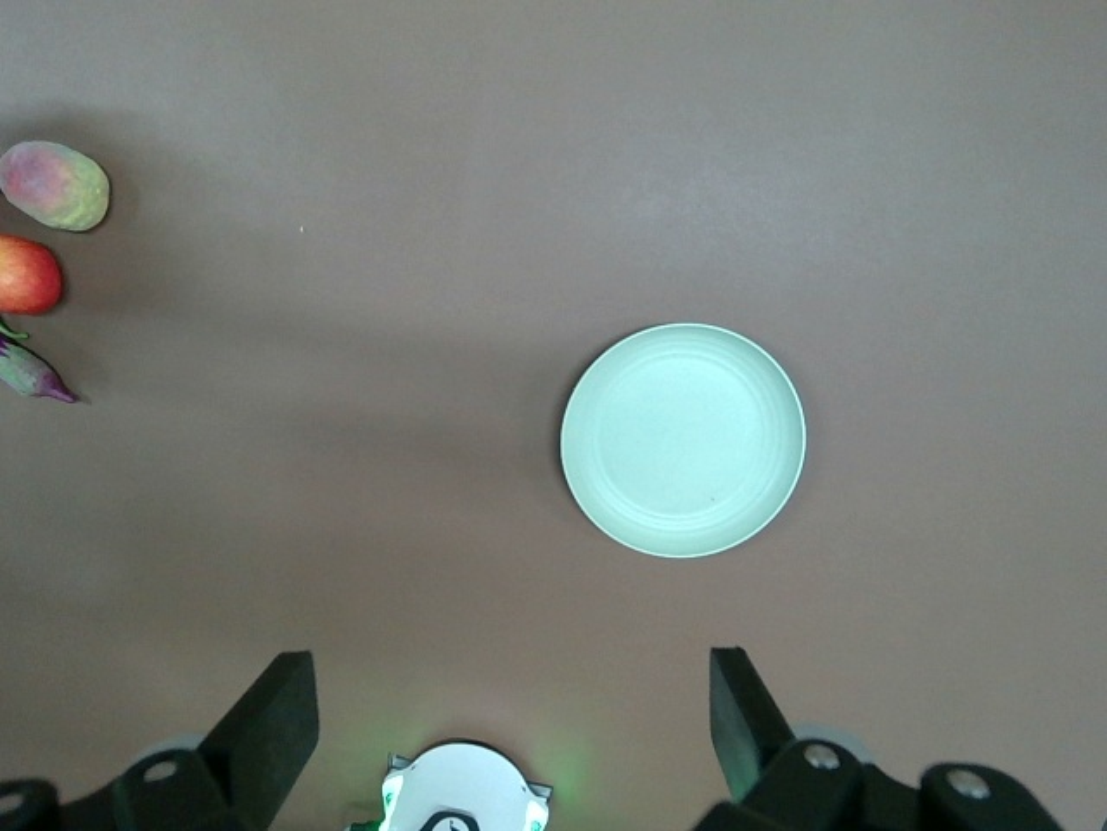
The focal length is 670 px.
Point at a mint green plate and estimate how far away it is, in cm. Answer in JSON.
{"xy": [682, 428], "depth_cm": 62.7}
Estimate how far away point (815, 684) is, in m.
0.679
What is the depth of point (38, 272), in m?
0.621
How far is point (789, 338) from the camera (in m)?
0.606
